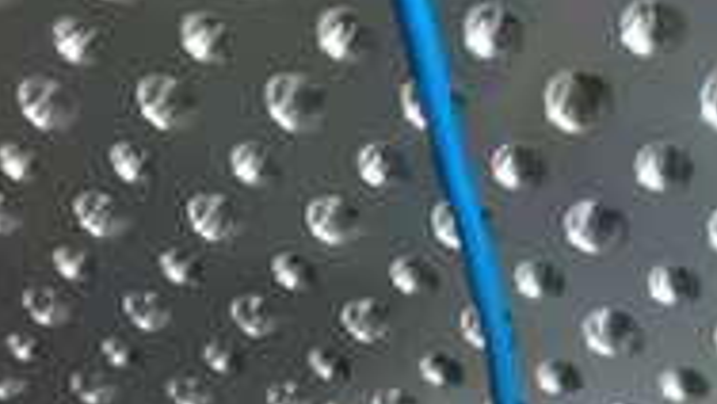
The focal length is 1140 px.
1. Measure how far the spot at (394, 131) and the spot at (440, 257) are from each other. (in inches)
0.9 in
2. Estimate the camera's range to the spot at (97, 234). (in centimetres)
19.5 cm
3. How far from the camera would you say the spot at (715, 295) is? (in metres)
0.159 m
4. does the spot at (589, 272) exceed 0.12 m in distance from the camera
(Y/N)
Y
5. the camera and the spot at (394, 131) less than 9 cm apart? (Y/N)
N
